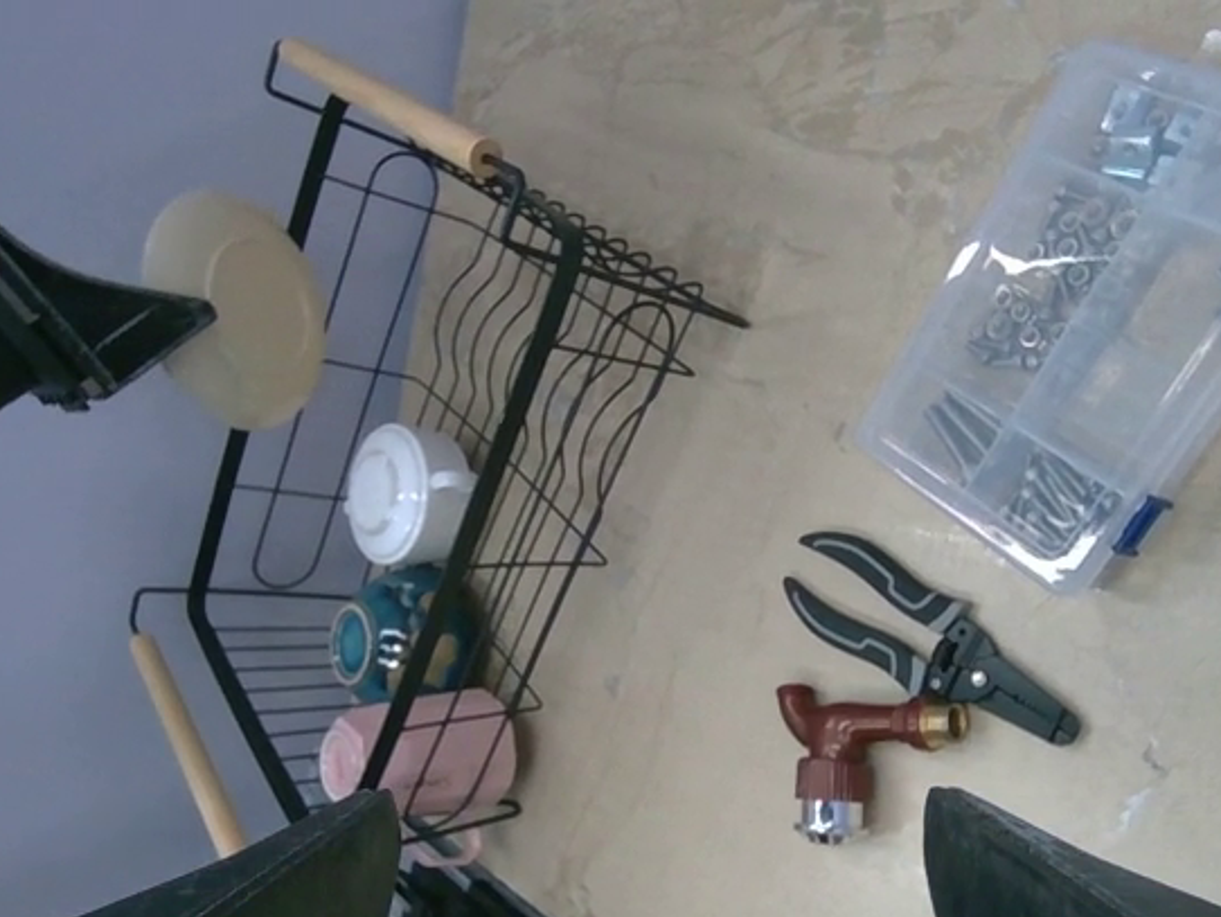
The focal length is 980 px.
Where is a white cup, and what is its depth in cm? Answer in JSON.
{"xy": [408, 478], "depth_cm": 71.6}
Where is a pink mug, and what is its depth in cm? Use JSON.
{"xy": [469, 744], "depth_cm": 66.8}
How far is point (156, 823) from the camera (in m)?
0.844
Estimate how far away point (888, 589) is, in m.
0.500
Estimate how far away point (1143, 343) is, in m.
0.413
